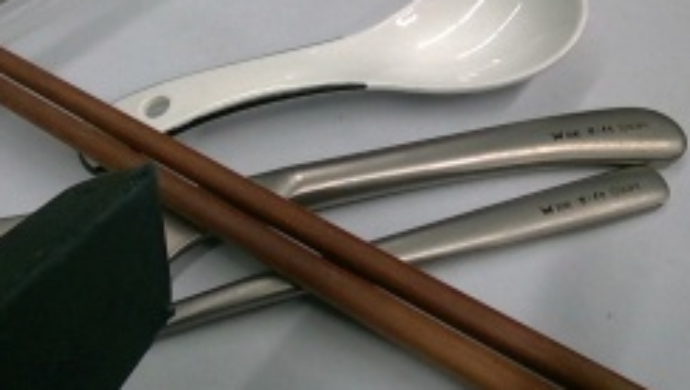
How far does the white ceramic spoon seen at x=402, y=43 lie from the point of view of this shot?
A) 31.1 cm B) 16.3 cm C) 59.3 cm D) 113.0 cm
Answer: B
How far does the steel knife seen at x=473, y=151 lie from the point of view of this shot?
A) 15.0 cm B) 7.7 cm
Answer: A
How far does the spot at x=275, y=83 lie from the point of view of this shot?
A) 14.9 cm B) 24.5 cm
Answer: A
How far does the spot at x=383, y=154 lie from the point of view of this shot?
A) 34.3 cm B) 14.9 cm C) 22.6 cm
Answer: B
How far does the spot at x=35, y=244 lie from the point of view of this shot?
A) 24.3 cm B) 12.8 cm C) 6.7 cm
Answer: C
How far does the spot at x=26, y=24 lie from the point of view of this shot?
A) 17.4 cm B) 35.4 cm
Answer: A
